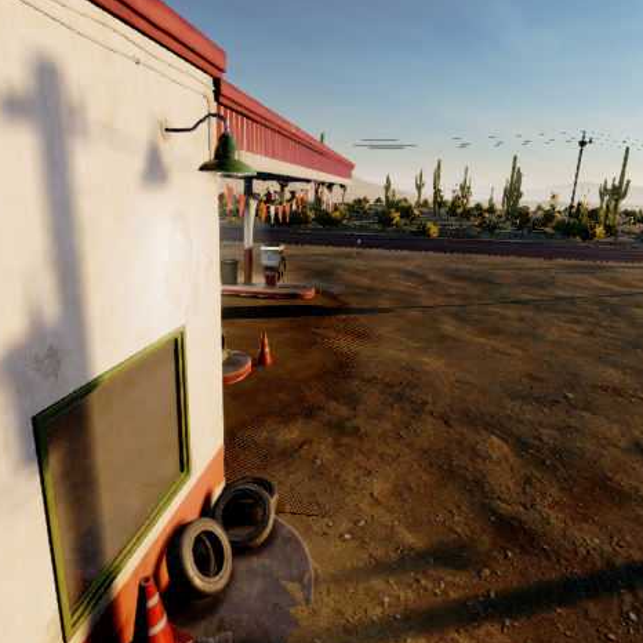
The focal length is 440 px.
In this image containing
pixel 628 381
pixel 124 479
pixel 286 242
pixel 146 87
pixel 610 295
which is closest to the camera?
pixel 146 87

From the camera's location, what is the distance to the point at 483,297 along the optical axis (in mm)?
16305

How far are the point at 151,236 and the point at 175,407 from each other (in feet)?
5.51

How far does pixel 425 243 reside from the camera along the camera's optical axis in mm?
29189

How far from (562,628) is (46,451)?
4555 mm

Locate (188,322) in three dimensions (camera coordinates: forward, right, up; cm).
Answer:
(429, -124, 0)

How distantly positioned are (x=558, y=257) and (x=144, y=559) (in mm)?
26334

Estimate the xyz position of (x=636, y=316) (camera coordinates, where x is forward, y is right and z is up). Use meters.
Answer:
(13.61, 10.30, 0.17)

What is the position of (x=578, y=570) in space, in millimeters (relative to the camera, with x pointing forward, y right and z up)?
(4643, 2779, -2671)

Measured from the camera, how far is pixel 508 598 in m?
4.36

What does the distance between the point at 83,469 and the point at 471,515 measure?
4405 millimetres

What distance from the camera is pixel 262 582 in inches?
179

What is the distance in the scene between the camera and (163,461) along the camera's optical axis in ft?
13.7

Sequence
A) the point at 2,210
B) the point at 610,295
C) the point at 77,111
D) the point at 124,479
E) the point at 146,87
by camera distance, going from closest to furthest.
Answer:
the point at 2,210 → the point at 77,111 → the point at 146,87 → the point at 124,479 → the point at 610,295

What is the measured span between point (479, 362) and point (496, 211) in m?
61.3

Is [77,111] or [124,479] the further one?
[124,479]

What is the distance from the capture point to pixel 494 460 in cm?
653

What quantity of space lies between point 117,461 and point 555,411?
7463 millimetres

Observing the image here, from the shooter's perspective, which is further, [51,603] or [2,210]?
[51,603]

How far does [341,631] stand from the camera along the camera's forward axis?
4054 mm

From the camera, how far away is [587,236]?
33179 millimetres

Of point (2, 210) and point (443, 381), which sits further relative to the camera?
point (443, 381)

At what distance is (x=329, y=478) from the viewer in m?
6.11
